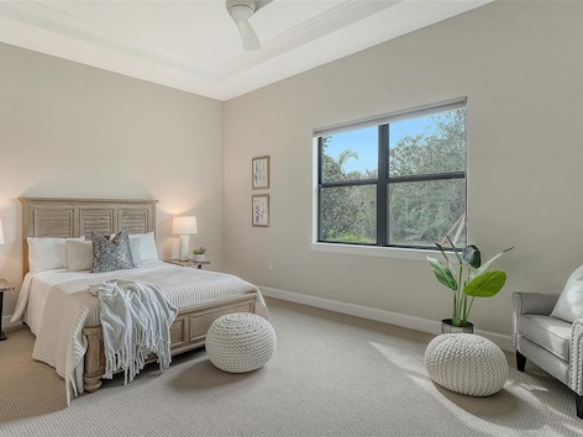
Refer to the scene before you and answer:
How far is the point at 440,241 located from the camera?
12.8 ft

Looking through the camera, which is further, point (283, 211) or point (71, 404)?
point (283, 211)

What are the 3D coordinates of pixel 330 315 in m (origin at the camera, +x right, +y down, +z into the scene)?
(0.44, 1.16, 4.40)

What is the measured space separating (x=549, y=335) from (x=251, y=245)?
12.3 ft

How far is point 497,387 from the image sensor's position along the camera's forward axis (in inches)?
100

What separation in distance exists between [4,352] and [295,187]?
368 cm

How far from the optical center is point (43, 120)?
3.87 m

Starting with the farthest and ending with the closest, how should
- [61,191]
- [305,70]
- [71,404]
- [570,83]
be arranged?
1. [305,70]
2. [61,191]
3. [570,83]
4. [71,404]

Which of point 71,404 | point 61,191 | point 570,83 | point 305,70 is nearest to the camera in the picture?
point 71,404

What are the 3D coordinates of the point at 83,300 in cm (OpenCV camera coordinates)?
(-152, 60, 247)

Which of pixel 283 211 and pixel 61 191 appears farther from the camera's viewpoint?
pixel 283 211

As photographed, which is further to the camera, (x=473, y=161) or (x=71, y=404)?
(x=473, y=161)

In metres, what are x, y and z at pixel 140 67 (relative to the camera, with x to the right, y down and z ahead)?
(-1.94, -1.93, 4.40)

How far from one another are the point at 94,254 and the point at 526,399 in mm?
3847

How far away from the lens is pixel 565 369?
2.44m

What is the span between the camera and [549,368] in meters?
2.60

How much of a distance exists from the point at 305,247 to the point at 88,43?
3527 mm

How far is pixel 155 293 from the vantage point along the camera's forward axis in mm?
2786

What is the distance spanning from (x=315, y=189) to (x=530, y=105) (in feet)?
7.77

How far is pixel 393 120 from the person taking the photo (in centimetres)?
412

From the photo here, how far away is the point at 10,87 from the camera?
3613 mm

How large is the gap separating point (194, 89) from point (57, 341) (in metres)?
4.01

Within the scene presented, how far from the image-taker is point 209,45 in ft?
13.9
